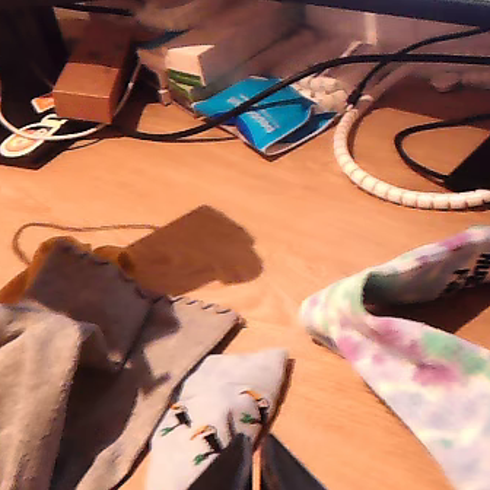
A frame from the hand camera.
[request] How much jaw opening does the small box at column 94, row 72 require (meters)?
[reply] Just about 0.065 m.
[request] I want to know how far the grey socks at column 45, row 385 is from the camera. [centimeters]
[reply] It's about 34.2 cm away.
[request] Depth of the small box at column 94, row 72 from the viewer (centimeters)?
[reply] I'd say 64.1 cm.
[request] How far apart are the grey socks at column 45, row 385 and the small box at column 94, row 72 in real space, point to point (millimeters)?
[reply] About 406 mm.
